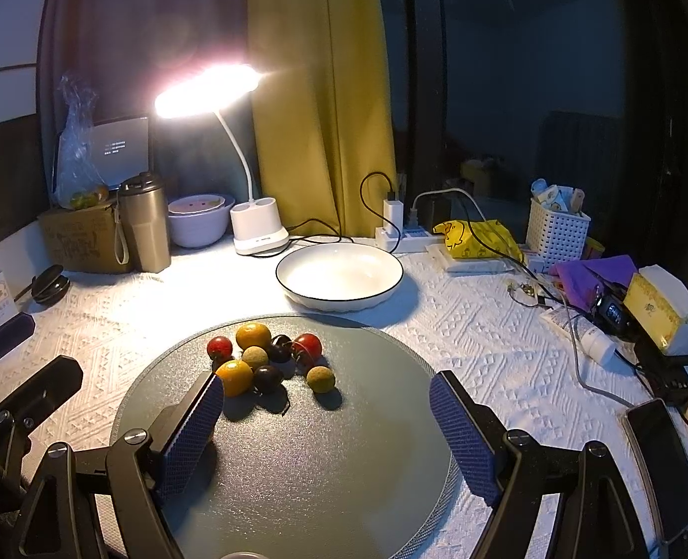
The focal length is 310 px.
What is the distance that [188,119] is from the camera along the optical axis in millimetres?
525

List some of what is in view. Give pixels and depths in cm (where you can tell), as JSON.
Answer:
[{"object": "phone", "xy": [665, 468]}, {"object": "white basket", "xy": [558, 231], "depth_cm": 42.3}, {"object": "cardboard box", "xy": [82, 238], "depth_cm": 41.1}, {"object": "lit desk lamp", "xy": [259, 233], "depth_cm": 55.9}, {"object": "metal tumbler", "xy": [147, 228], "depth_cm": 41.6}]

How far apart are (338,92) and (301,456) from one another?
1.700 feet

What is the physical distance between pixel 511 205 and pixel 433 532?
2.177 feet

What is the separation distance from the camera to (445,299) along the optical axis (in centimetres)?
40.3

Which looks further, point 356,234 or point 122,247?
point 356,234

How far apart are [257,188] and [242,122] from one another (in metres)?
0.137

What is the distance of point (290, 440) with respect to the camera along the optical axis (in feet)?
0.711

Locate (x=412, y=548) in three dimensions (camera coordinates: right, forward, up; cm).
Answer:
(4.8, 13.8, -17.3)

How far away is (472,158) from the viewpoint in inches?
22.34

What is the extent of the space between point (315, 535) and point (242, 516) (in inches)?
2.02

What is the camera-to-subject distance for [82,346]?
285 millimetres

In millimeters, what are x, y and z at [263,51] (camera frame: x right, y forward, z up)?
(-129, 405, 392)

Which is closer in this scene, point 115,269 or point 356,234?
point 115,269

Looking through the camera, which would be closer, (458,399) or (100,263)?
(458,399)

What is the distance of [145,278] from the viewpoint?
1.437 feet

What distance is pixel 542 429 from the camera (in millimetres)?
211

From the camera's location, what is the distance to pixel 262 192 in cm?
58.0
